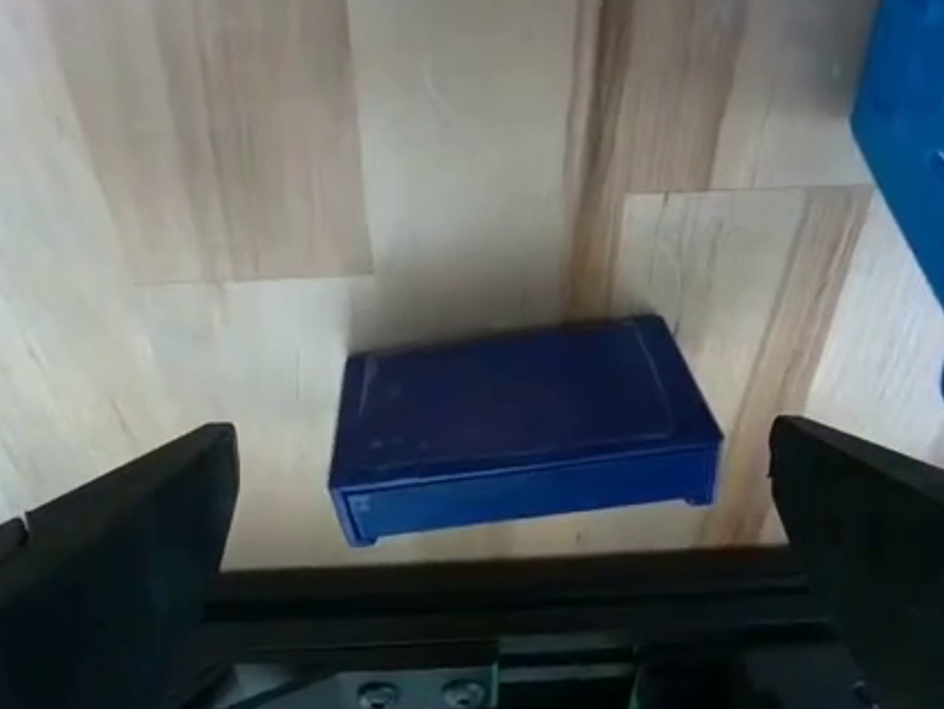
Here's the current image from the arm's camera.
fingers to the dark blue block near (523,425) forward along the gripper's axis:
1.3cm
